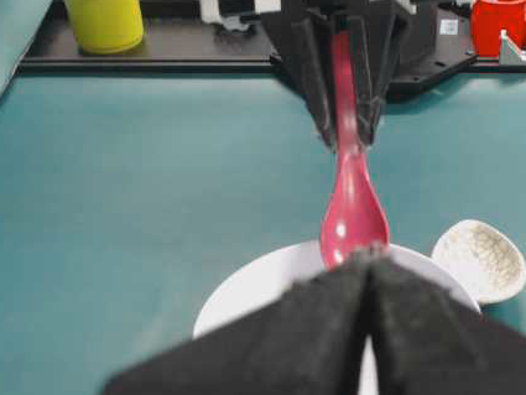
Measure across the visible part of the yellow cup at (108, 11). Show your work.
Actual size ≈ 7.2 cm
Opposite edges: (70, 17), (138, 7)
Size in the image = sqrt((138 - 70)^2 + (17 - 7)^2) = 69 px
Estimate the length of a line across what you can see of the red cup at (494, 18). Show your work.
Actual size ≈ 5.7 cm
Opposite edges: (471, 14), (524, 23)
Size in the image = sqrt((524 - 471)^2 + (23 - 14)^2) = 54 px
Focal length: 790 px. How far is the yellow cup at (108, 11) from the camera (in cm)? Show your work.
Distance = focal length * actual size / size in the image = 790 * 7.2 / 69 = 82.4 cm
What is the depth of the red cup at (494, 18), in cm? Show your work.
Distance = focal length * actual size / size in the image = 790 * 5.7 / 54 = 83.4 cm
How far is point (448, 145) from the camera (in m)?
0.695
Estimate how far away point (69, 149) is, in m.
0.686
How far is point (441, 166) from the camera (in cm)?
66.6
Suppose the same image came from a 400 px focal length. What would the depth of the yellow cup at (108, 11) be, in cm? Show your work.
Distance = focal length * actual size / size in the image = 400 * 7.2 / 69 = 41.7 cm
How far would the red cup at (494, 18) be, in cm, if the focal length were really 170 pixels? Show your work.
Distance = focal length * actual size / size in the image = 170 * 5.7 / 54 = 17.9 cm
